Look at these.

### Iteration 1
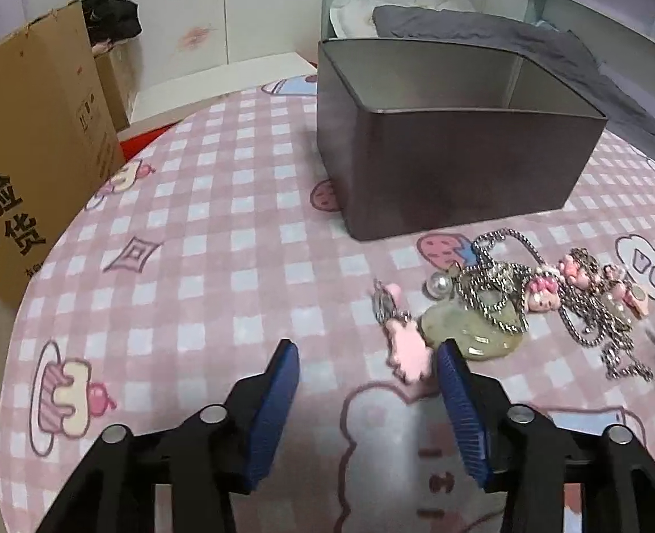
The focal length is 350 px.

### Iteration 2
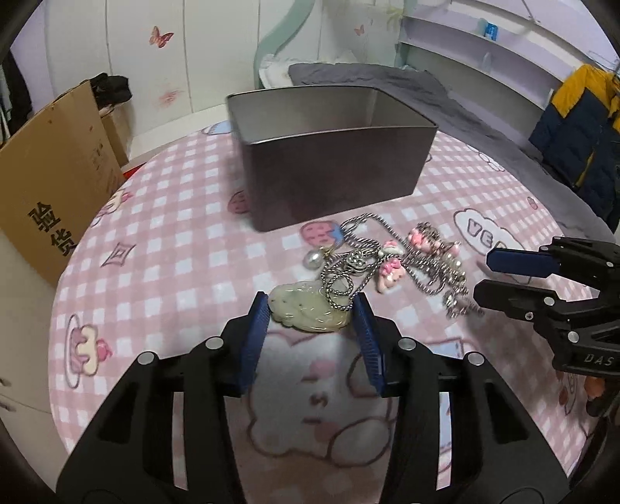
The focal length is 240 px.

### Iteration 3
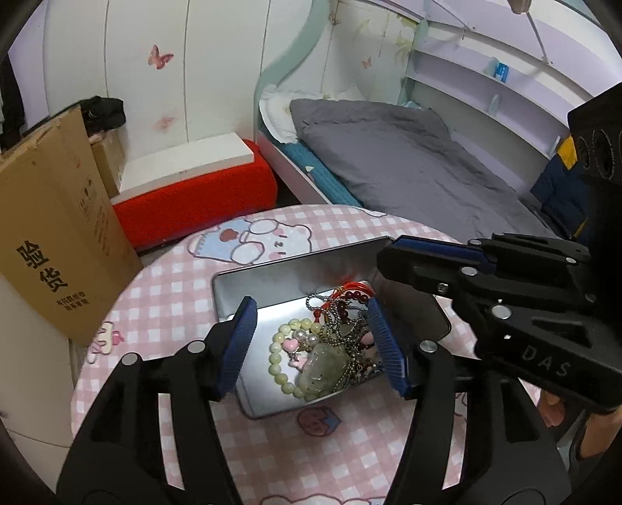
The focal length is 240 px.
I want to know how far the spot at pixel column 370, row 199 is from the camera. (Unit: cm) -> 75.2
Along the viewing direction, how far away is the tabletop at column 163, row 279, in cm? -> 20.4
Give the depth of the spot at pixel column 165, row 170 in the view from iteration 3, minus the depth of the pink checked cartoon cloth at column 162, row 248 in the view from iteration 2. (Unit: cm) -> 72.8
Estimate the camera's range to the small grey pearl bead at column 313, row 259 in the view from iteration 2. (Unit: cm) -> 14.1
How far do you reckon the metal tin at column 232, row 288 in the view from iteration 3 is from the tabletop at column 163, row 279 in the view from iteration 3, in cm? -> 10.3
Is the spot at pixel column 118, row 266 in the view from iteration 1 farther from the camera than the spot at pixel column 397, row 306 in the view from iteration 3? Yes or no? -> No.
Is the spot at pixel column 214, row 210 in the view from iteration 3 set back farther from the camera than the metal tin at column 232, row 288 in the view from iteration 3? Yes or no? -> Yes.
